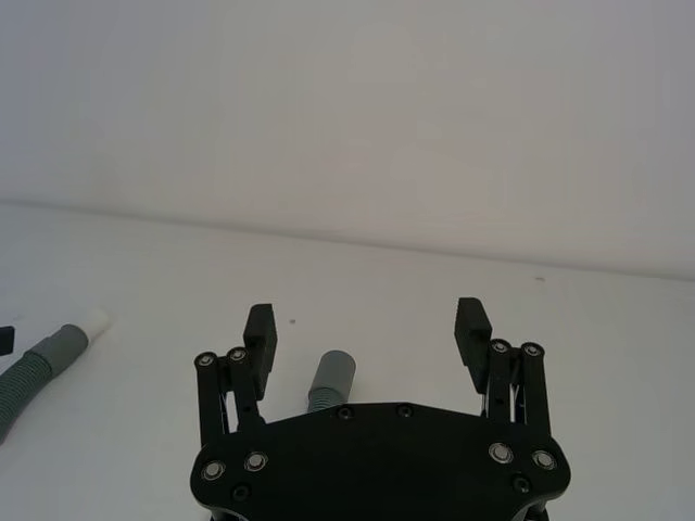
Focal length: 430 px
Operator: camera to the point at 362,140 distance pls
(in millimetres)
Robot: 435
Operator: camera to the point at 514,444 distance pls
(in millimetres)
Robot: 105
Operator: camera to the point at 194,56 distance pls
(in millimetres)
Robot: 419
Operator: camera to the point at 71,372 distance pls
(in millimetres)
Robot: 322
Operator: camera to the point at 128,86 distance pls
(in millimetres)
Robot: 447
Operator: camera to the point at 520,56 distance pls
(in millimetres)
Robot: 368
